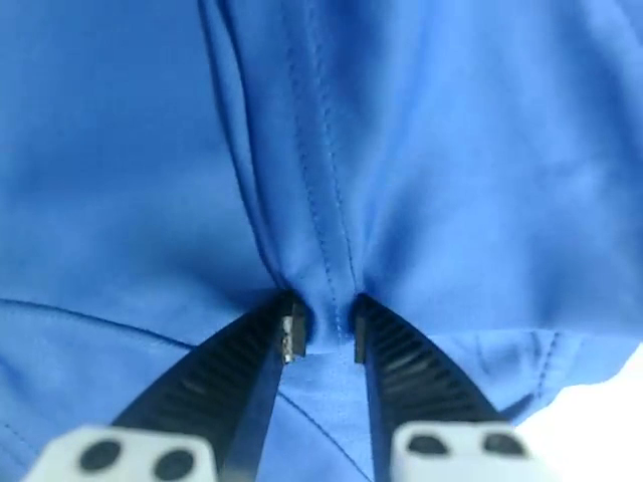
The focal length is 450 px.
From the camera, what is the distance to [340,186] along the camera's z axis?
117 millimetres

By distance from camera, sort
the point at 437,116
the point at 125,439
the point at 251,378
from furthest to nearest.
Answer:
the point at 437,116, the point at 251,378, the point at 125,439

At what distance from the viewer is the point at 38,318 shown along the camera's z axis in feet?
0.396

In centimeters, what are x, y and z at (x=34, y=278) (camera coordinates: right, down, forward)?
(-7.5, 0.9, 11.5)

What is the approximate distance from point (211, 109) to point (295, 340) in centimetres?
6.2

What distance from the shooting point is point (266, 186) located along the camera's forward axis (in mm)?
117

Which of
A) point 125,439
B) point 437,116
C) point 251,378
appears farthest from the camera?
point 437,116

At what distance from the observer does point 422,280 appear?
0.426 ft

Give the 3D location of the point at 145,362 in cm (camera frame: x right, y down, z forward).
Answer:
(-5.3, 3.4, 12.9)

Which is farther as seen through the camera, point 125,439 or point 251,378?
point 251,378

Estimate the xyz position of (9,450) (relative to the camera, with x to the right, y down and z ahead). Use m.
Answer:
(-0.094, 0.061, 0.131)

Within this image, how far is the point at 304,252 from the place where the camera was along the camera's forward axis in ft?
0.402

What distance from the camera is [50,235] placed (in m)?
0.113

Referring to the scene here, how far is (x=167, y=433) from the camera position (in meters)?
0.081

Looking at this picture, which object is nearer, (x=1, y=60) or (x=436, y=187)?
(x=1, y=60)

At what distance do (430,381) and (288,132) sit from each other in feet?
0.217

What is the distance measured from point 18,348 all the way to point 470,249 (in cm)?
12.7

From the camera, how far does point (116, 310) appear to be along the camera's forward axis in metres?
0.123

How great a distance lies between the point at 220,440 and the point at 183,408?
11 millimetres

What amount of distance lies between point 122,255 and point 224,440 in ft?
0.199

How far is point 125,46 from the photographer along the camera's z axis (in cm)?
10.0

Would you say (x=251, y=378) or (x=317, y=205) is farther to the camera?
(x=317, y=205)
